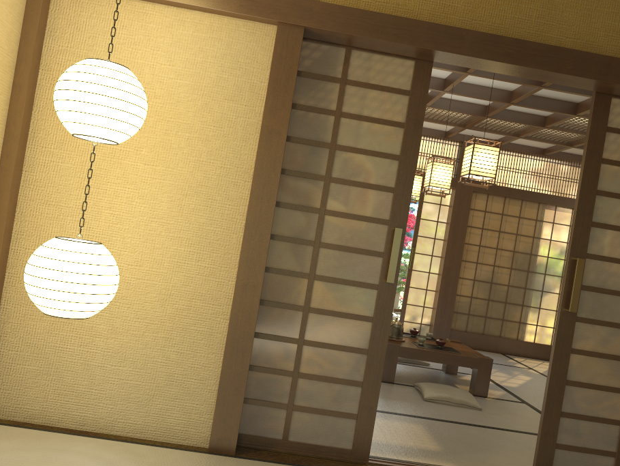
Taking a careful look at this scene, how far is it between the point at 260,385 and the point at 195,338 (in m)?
0.46

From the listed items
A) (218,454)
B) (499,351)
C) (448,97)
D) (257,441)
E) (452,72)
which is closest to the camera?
(218,454)

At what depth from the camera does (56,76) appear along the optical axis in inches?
121

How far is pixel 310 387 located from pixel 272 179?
3.80 feet

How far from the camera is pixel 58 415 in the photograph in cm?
308

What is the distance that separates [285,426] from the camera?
10.8 feet

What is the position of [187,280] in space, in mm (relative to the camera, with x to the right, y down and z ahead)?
(-635, 244, 3126)

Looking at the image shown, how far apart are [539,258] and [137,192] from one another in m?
7.09

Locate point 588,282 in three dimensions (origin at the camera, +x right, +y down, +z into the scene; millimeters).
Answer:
(1567, 276, 3418)

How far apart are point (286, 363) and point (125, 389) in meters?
0.85

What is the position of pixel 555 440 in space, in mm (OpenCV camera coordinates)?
(1376, 1161, 3392)

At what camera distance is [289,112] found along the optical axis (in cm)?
312

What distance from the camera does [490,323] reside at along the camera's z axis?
873 cm

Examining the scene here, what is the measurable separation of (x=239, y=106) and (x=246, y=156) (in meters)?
0.26

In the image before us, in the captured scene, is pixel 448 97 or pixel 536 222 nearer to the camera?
pixel 448 97

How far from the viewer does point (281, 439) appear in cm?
329

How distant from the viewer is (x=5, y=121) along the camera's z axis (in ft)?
9.71

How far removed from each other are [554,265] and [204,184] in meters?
7.03

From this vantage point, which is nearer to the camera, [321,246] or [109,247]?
[109,247]

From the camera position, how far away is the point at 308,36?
10.7 feet

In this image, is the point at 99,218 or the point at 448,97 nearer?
the point at 99,218

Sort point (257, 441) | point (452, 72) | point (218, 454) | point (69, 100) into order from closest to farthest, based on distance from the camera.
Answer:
point (69, 100), point (218, 454), point (257, 441), point (452, 72)

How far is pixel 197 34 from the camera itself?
10.3ft
